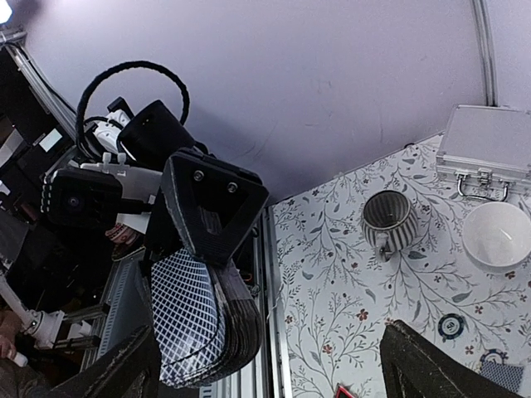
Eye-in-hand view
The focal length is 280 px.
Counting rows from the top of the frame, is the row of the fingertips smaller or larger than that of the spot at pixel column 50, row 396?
The row number is smaller for the fingertips.
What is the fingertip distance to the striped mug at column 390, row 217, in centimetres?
Distance is 42.8 cm.
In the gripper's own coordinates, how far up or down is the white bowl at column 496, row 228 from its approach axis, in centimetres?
The gripper should go 10.3 cm down.
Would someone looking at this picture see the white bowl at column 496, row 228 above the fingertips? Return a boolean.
True.
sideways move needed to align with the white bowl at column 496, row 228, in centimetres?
36.2 cm right, roughly.
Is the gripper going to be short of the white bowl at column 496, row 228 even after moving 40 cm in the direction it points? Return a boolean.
False
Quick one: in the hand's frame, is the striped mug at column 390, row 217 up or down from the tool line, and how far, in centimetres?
It's 14.2 cm down.
